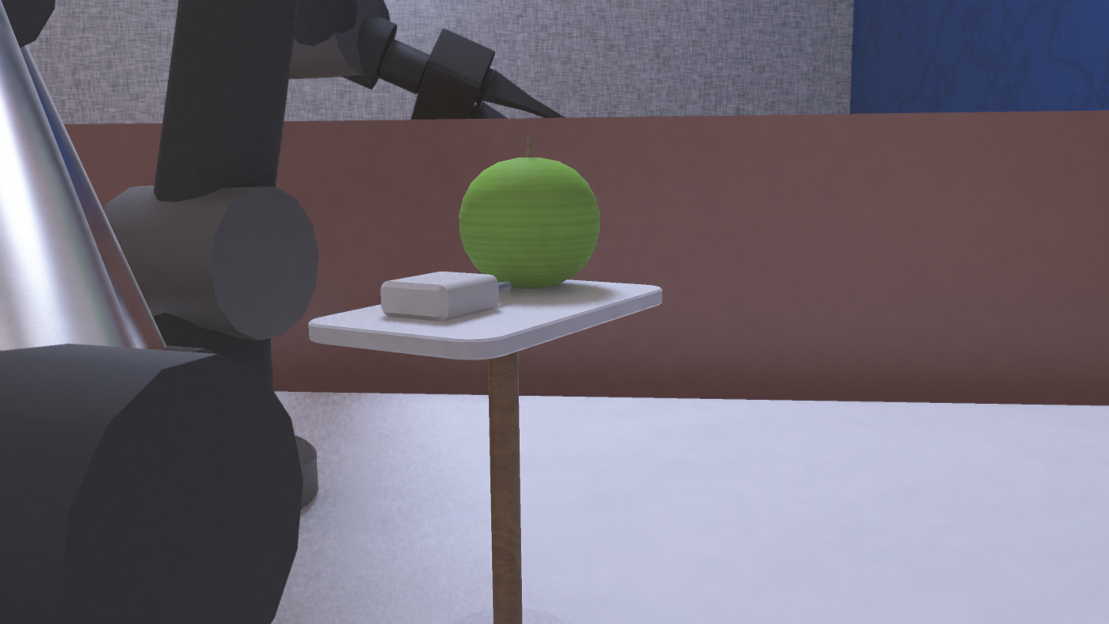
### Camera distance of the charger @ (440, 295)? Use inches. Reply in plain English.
Depth: 16.5 inches.

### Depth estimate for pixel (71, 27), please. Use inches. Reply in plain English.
Pixel (71, 27) sits about 142.4 inches away.

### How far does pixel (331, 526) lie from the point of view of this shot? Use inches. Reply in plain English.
26.5 inches.

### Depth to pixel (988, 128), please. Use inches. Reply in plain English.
Looks like 40.1 inches.

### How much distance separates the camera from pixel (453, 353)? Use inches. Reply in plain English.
Looks like 15.2 inches.

